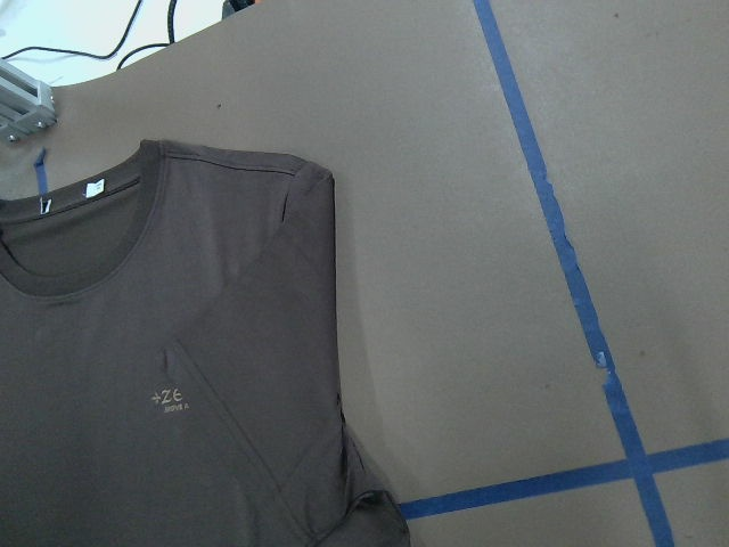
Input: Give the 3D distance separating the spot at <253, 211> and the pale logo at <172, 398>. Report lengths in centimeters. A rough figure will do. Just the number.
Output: 15
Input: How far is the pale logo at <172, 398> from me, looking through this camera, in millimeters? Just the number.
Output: 383
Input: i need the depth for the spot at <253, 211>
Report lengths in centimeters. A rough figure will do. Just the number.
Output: 40
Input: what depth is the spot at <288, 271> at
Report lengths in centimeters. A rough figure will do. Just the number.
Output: 37
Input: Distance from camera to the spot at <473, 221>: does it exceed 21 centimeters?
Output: Yep.
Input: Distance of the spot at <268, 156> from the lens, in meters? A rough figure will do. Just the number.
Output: 0.40
